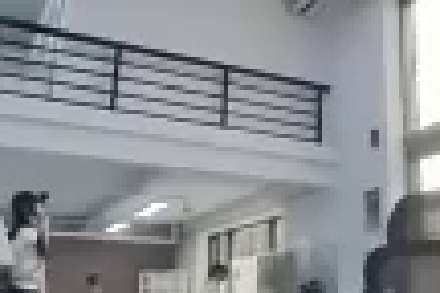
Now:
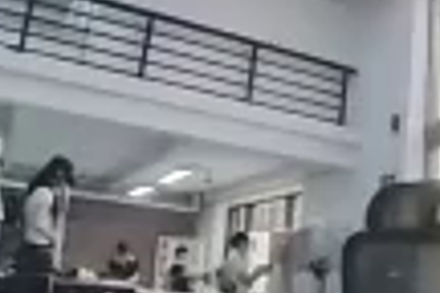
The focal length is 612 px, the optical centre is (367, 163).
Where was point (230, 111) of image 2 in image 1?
[204, 138]
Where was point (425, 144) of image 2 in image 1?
[406, 156]
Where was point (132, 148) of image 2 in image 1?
[107, 183]
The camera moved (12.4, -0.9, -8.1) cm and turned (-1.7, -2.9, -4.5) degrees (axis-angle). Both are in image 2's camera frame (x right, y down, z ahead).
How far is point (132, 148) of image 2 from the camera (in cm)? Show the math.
Same point in image 1: (107, 183)
Lens distortion: too large to triangulate
Depth by eye ≈ 607.1 cm
